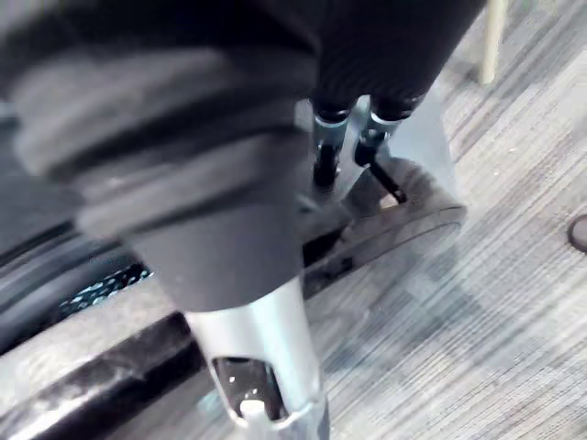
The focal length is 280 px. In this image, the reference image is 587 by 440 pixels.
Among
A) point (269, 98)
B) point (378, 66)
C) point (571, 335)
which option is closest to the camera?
point (269, 98)

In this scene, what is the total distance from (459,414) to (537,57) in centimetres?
63.4

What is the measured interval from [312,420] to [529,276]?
0.53 m

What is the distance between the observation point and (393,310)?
22.09 inches

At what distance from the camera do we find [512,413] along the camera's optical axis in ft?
1.49

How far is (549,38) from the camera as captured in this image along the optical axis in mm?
451

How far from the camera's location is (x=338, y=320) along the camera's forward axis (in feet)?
0.69

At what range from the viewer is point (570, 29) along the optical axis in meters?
0.44

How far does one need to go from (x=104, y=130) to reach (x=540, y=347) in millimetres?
623

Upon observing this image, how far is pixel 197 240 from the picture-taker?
0.177 feet

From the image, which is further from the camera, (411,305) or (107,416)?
(411,305)

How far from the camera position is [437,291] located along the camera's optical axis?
0.52 m

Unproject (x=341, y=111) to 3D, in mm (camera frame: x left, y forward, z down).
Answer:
(-24, 120, -52)

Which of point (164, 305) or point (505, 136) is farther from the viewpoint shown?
point (505, 136)

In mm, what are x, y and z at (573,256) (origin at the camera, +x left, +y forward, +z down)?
(-447, 425, 40)

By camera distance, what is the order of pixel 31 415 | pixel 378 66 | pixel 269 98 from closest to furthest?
pixel 269 98, pixel 378 66, pixel 31 415

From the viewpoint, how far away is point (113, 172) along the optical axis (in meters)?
0.05

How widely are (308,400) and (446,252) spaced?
1.679 feet

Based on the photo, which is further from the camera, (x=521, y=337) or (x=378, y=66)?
(x=521, y=337)

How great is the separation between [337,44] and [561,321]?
587 millimetres

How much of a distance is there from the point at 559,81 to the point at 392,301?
1.533 feet

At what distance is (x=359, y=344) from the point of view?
59.3 centimetres

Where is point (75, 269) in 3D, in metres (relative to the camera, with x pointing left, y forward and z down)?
(0.092, 0.122, 0.017)
